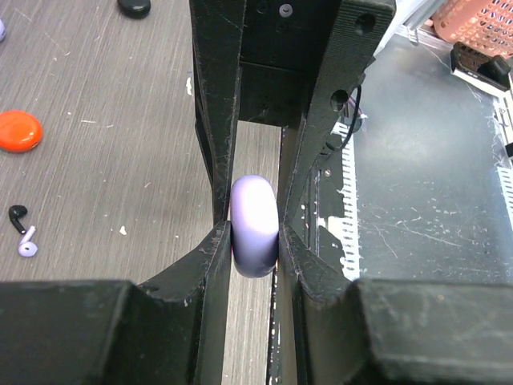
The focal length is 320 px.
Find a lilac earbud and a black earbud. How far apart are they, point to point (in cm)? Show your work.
Lilac earbud: pixel (27, 244), depth ~ 32.5 cm
Black earbud: pixel (18, 214), depth ~ 33.5 cm
Offset in the image plane ~ 3.5 cm
Depth offset = 33.5 - 32.5 = 1.0 cm
Straight-line distance = sqrt(offset in the image plane**2 + depth offset**2) = sqrt(3.5**2 + 1.0**2) = 3.6 cm
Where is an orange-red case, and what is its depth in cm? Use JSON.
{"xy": [18, 131], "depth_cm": 35.3}
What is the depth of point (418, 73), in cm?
65.6
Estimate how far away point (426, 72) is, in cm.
66.5
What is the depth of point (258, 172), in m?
0.45
